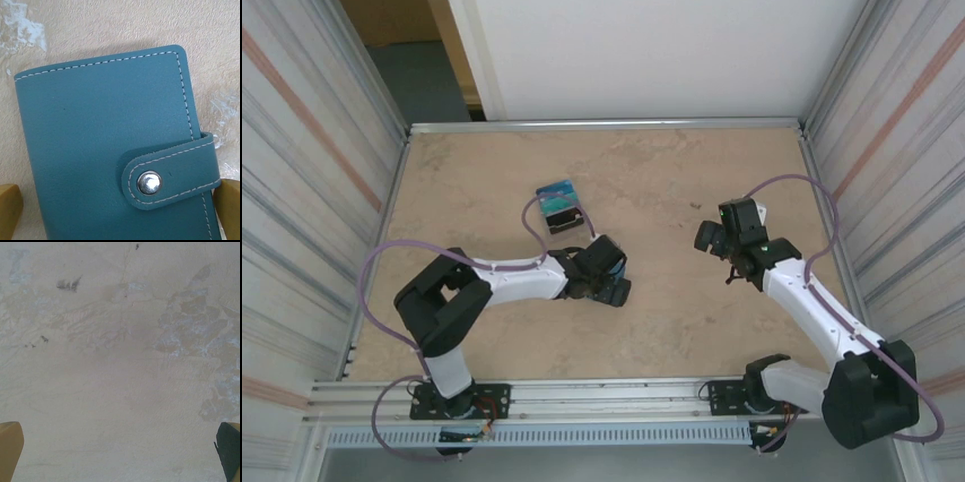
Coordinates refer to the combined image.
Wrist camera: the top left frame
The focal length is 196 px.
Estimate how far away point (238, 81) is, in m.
0.101
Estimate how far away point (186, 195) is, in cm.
7.3
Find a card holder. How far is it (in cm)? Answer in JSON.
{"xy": [105, 135], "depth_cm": 7.4}
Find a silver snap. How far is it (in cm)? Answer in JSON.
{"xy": [149, 182], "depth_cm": 7.0}
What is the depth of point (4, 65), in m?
0.095
